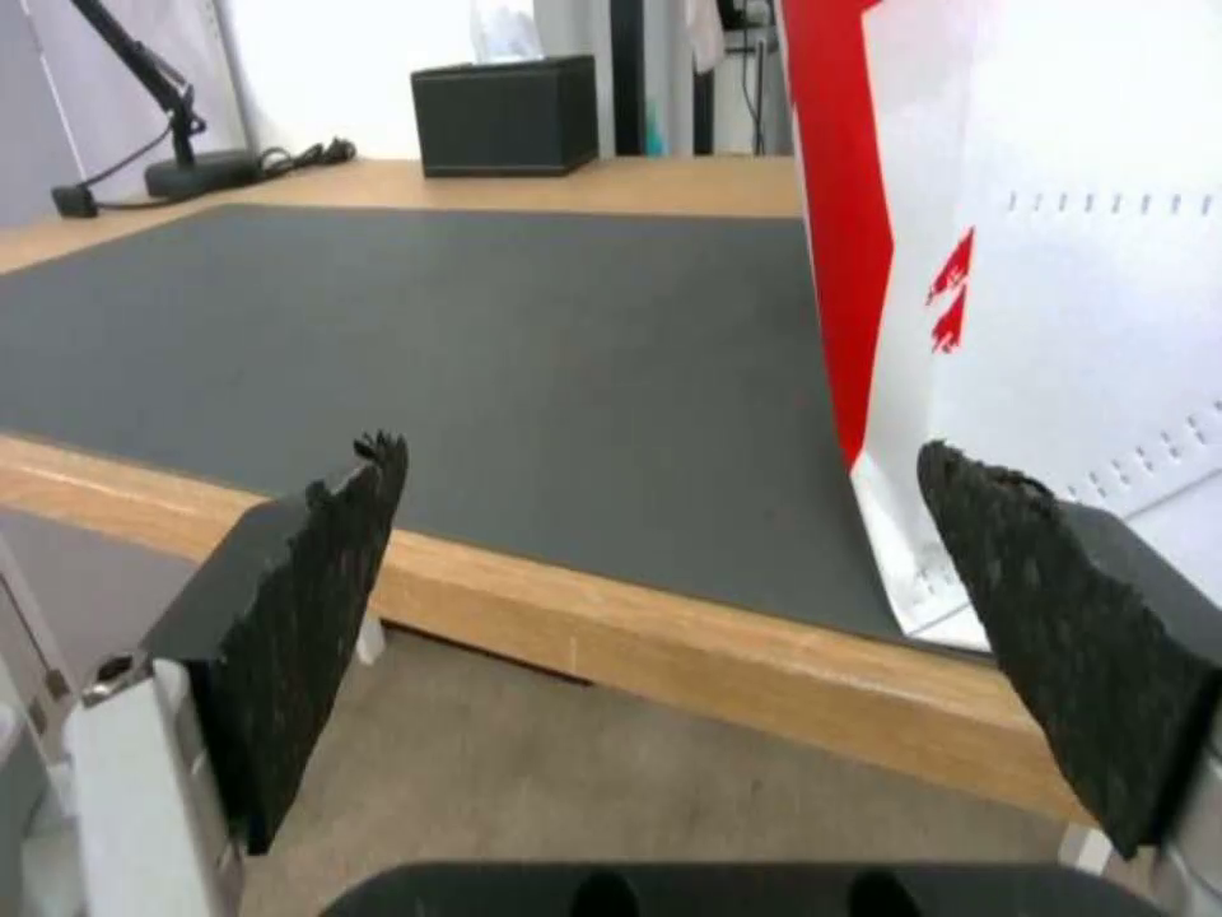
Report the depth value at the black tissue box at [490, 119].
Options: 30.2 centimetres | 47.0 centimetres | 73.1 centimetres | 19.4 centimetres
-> 73.1 centimetres
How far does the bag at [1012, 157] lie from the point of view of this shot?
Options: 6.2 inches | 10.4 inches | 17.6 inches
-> 6.2 inches
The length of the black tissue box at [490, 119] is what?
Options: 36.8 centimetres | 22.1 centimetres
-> 22.1 centimetres
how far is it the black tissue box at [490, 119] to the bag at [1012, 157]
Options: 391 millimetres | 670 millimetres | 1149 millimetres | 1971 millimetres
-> 670 millimetres
